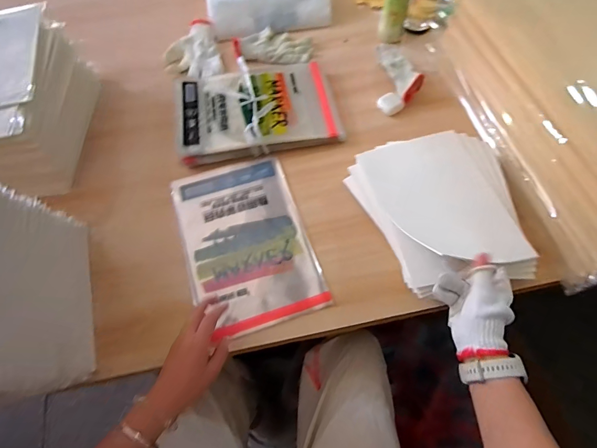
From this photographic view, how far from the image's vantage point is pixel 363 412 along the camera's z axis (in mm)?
561

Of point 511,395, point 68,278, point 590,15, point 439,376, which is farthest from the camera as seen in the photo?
point 439,376

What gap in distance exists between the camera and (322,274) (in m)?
0.591

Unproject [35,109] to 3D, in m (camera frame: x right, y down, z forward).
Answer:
(-0.459, -0.199, 0.612)

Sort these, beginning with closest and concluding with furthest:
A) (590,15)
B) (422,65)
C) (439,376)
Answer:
1. (590,15)
2. (422,65)
3. (439,376)

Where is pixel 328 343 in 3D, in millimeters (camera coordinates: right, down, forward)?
(58, 229, 673)

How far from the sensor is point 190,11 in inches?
45.60

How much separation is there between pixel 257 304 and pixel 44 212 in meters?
0.362

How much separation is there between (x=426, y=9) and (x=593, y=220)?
621 mm

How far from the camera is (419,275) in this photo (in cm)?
53.5

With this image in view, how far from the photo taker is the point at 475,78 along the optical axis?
2.173 ft

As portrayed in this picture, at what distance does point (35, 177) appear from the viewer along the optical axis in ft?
2.110

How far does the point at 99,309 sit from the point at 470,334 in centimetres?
56.0

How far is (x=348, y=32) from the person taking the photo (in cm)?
87.8

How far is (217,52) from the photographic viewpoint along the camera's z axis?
0.851m

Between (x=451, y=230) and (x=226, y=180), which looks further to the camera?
(x=226, y=180)

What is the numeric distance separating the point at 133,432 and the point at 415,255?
442 mm

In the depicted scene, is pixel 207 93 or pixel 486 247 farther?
pixel 207 93

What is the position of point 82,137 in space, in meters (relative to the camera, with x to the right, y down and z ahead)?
(-0.457, -0.183, 0.741)

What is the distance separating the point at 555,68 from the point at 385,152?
0.290 metres

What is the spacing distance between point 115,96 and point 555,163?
856 millimetres

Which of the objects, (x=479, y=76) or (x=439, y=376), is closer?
(x=479, y=76)

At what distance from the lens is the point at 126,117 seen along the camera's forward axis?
2.596 feet
